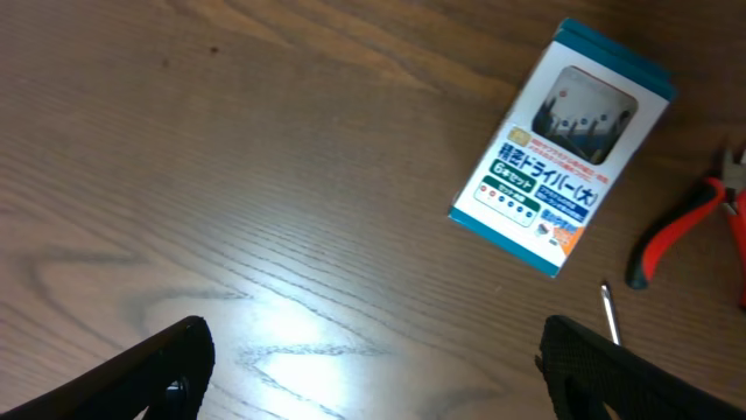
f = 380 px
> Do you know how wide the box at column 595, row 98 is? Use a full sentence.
Side to side, the width of the box at column 595, row 98 is about 74 millimeters.
